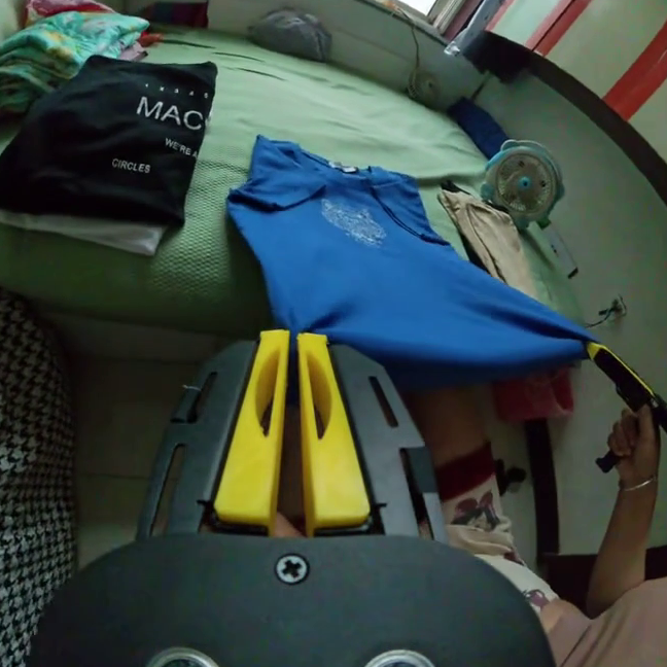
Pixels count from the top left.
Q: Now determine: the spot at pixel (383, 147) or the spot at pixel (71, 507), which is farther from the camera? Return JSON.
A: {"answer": "spot at pixel (383, 147)"}
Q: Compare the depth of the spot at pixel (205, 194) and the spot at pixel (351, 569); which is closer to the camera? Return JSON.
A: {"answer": "spot at pixel (351, 569)"}
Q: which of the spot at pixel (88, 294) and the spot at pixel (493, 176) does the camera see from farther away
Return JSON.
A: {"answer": "spot at pixel (493, 176)"}
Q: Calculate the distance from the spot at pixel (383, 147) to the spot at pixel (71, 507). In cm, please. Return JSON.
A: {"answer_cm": 131.6}
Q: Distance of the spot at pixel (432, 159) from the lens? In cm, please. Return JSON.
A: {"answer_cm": 92.2}
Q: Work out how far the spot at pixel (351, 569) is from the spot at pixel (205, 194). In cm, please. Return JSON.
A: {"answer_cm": 53.0}
